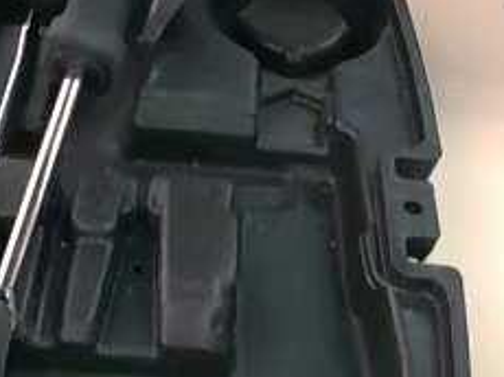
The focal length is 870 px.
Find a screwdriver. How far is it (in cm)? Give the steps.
Location: (88, 42)
Edges: (44, 62), (110, 85)
Size in the image = √((110 − 44)² + (85 − 62)²) = 70 px
Physical size ≈ 1.8 cm
Distance = focal length × physical size ÷ size in the image = 870 × 1.8 ÷ 70 = 22.4 cm
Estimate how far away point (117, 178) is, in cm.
22.4
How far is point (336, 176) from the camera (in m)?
0.245
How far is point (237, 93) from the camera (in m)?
0.245
